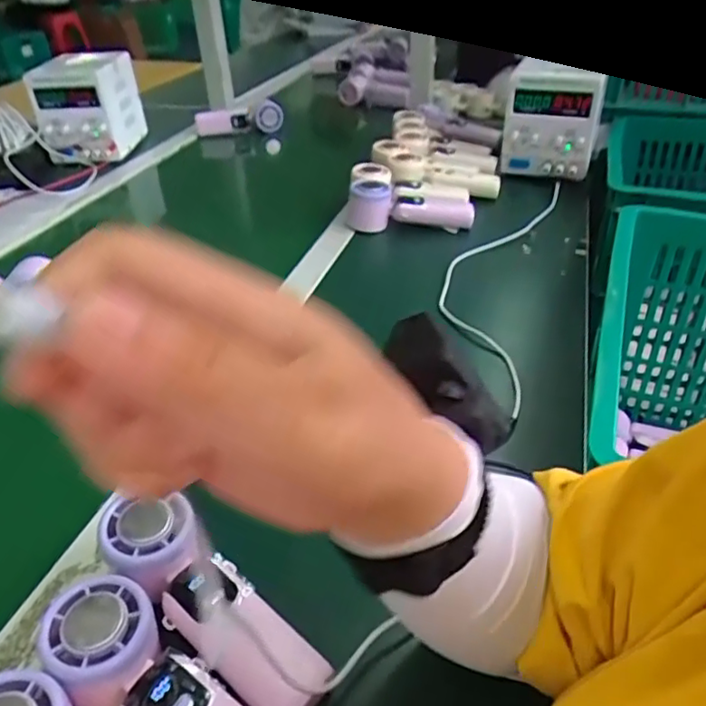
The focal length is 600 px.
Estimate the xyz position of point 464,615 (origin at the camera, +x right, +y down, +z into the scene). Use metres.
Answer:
(0.052, 0.122, 0.276)

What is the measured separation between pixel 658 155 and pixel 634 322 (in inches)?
14.87

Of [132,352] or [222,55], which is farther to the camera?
[222,55]

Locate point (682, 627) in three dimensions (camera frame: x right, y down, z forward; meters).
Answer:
(0.113, 0.094, 0.204)

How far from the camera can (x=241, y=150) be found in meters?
1.286

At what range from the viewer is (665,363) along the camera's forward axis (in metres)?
0.807

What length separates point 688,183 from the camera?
1.000 metres

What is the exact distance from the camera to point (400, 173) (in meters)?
0.879

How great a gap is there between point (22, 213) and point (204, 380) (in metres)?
0.952

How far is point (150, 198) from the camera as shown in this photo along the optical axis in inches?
50.48

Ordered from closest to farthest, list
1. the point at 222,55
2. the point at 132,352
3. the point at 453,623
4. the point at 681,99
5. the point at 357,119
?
1. the point at 132,352
2. the point at 453,623
3. the point at 681,99
4. the point at 222,55
5. the point at 357,119

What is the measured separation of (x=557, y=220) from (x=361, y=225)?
26.2cm

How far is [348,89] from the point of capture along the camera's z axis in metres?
1.567

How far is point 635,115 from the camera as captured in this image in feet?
3.112

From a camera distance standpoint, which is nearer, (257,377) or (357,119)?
(257,377)

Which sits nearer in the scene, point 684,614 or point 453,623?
point 684,614

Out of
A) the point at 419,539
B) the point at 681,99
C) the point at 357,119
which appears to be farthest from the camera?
the point at 357,119

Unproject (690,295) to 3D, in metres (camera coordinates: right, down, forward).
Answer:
(0.414, -0.071, 0.732)

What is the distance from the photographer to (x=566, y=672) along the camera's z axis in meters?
0.262

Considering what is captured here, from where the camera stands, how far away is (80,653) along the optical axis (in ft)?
0.987

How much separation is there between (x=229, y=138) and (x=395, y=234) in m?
0.610

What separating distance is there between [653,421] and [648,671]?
742 millimetres

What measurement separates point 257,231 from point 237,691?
4.249 ft
